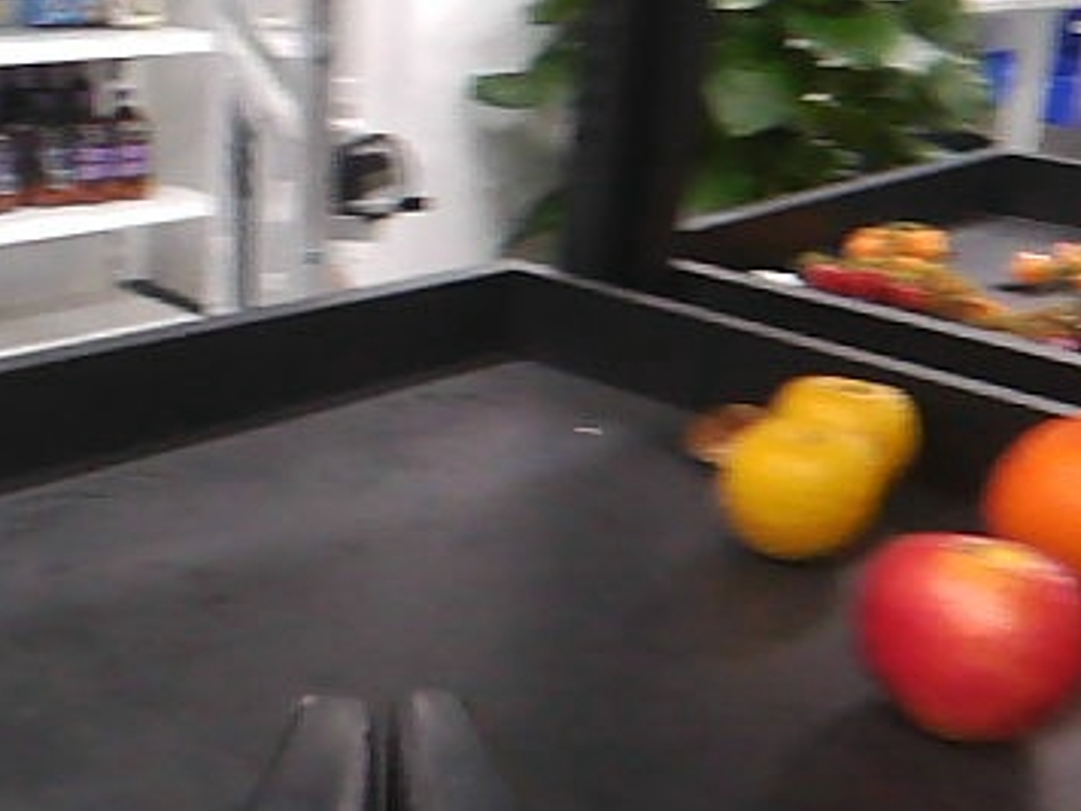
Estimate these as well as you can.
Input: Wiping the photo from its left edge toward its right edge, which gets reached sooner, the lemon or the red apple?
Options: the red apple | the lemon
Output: the lemon
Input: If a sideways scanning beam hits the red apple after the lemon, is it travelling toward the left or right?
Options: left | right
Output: right
